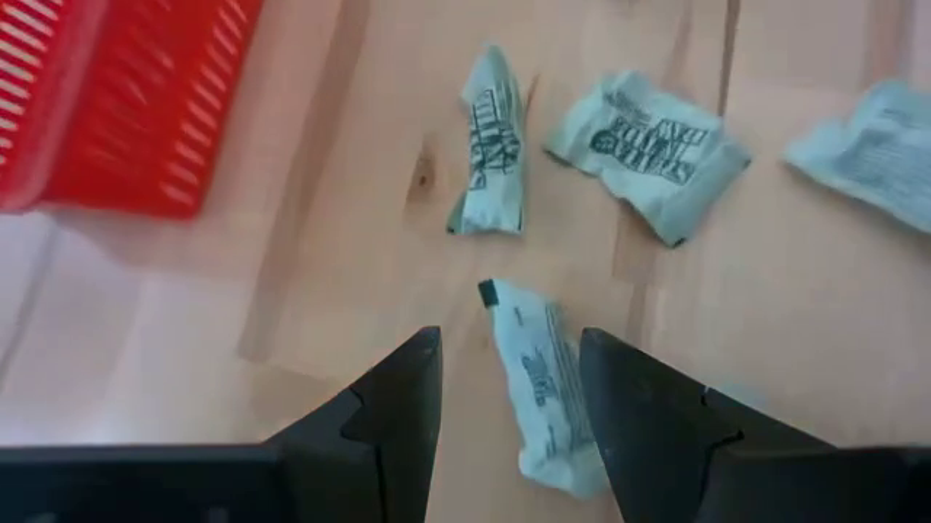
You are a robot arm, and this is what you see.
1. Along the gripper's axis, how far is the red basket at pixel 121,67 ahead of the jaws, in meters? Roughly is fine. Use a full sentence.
The gripper's remaining advance to be level with the red basket at pixel 121,67 is 0.03 m.
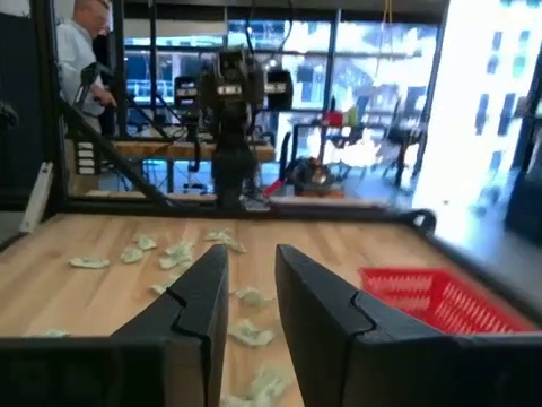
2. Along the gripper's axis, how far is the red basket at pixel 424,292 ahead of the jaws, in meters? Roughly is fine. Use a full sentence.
The gripper's remaining advance to be level with the red basket at pixel 424,292 is 0.28 m.
